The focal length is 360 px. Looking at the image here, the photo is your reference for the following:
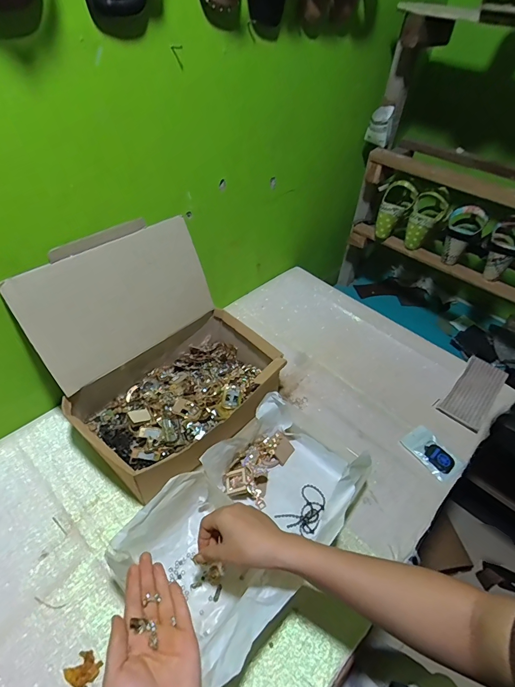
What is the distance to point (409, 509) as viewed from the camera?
0.584m

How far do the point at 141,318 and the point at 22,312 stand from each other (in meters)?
0.179

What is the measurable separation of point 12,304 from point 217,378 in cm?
34.6

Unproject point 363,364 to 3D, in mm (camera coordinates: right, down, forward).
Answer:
(230, 47, 789)

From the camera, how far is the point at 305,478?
609 millimetres

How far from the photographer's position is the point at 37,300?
52.0cm

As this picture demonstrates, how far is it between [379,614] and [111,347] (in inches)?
19.99

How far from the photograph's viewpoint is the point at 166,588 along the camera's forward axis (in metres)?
0.386

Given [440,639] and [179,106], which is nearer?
[440,639]

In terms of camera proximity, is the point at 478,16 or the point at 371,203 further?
the point at 371,203

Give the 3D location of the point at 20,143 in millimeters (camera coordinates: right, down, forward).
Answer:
(-279, -235, 428)

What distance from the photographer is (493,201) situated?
0.737 m

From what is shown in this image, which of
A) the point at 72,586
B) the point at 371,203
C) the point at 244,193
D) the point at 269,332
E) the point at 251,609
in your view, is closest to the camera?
the point at 251,609

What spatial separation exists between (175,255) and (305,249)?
20.52 inches

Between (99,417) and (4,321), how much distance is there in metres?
0.222

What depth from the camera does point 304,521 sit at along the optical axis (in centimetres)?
55.9

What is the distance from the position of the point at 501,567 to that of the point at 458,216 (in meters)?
1.075

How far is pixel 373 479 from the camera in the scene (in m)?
0.615

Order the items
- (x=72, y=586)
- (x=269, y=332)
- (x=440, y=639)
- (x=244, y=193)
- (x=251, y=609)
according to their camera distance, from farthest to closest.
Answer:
(x=269, y=332), (x=244, y=193), (x=72, y=586), (x=251, y=609), (x=440, y=639)

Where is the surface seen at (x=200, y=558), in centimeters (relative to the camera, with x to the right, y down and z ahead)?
(-7.0, 26.2, 44.3)

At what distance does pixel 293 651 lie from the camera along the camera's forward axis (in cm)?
45.7

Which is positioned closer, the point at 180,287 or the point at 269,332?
the point at 180,287

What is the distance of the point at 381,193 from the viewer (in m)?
0.943
